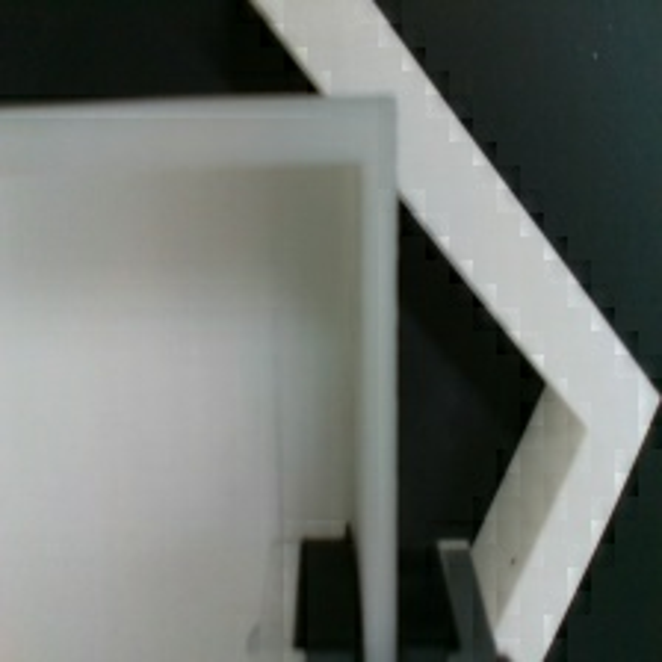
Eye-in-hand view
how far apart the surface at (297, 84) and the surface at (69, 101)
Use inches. 3.2 in
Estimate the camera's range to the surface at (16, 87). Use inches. 6.4 in
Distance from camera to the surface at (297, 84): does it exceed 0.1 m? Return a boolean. true
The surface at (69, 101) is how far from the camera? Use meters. 0.166 m
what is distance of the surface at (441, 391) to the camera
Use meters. 0.190 m
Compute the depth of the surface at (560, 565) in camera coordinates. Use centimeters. 16.9 cm
